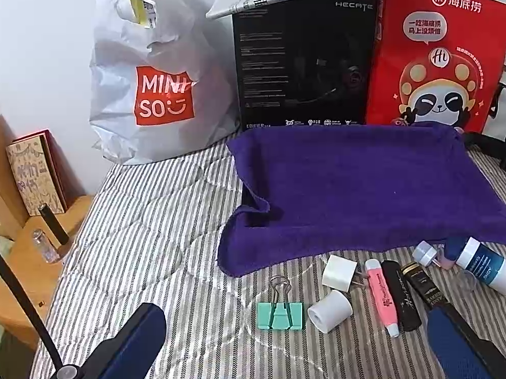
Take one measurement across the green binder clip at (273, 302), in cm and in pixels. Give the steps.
True size: about 4.2 cm
Edge pixels: (258, 302), (301, 302)
Size in pixels = 301 - 258 = 43 px
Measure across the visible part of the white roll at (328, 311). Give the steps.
True size: about 3.8 cm
Edge pixels: (313, 323), (347, 298)
Size in pixels = sqrt((347 - 313)^2 + (323 - 298)^2) = 42 px
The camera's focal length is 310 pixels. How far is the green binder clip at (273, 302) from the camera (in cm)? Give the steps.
Depth = focal length * true size / size in pixels = 310 * 4.2 / 43 = 30.3 cm
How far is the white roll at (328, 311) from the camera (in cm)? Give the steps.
Depth = focal length * true size / size in pixels = 310 * 3.8 / 42 = 28.0 cm
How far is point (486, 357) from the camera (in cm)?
6.9
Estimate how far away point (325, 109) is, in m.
0.488
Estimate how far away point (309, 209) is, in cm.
38.3
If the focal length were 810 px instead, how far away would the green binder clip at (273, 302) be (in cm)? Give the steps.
Depth = focal length * true size / size in pixels = 810 * 4.2 / 43 = 79.1 cm
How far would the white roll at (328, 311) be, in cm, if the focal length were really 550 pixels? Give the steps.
Depth = focal length * true size / size in pixels = 550 * 3.8 / 42 = 49.8 cm
